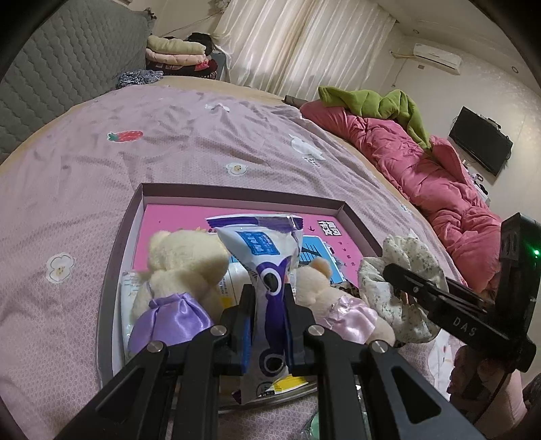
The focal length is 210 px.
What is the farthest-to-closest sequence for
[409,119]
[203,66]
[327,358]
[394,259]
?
[203,66], [409,119], [394,259], [327,358]

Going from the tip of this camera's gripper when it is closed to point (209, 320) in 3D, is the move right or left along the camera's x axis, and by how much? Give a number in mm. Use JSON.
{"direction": "left", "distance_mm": 30}

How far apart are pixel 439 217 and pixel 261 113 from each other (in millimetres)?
722

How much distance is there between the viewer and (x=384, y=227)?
0.356 m

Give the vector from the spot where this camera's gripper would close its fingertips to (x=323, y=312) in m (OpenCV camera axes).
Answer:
(0.041, 0.021, 0.012)

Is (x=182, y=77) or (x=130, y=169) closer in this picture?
(x=130, y=169)

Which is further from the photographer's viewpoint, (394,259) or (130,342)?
(394,259)

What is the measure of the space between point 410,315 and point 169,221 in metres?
0.260

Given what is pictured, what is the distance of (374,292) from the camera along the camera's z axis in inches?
6.10

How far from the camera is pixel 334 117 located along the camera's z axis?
0.844 m

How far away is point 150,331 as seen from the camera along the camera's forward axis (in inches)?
3.28

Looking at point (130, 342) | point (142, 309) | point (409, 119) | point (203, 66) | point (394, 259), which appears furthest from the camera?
point (203, 66)

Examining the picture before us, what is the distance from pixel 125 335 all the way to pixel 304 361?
109mm

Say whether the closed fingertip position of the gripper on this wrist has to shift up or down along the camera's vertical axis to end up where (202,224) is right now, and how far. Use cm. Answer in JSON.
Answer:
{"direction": "up", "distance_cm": 4.9}

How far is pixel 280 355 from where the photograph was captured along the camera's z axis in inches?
3.51

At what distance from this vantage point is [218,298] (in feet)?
0.414

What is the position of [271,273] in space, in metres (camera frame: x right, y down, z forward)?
(0.001, 0.015, 0.085)

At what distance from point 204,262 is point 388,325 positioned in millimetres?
143

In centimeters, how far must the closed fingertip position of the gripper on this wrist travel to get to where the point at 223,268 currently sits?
3.2

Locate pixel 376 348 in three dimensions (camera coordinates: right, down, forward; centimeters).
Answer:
(4.0, 4.1, 6.1)

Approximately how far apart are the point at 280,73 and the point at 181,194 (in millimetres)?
2683

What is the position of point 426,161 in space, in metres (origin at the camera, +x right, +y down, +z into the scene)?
(0.682, -0.323, 0.663)

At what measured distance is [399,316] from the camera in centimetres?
14.1

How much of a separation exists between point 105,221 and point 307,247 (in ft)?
0.795

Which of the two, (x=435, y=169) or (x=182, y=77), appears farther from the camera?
(x=182, y=77)

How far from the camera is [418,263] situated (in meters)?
0.153

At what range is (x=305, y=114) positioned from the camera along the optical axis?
913 millimetres
